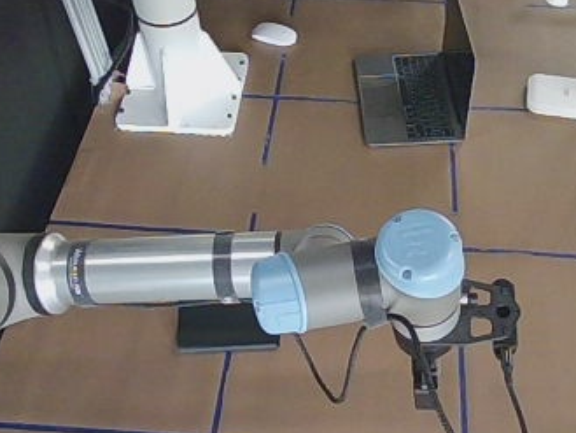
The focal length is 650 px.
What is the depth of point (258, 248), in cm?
71.2
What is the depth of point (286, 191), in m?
1.319
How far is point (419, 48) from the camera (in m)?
1.583
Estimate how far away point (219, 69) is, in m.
1.418
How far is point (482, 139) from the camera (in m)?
1.406
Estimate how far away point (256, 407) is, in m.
1.056
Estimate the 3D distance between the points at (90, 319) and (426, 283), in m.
0.797
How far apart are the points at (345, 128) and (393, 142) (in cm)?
11.2
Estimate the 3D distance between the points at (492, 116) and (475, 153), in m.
0.125
